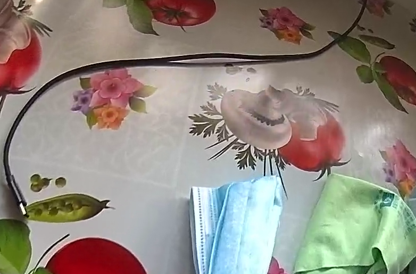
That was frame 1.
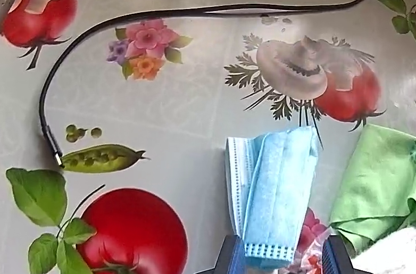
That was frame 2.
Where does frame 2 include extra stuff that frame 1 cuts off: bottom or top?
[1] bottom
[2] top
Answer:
[1] bottom
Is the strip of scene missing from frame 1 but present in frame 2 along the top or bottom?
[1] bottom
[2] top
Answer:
[1] bottom
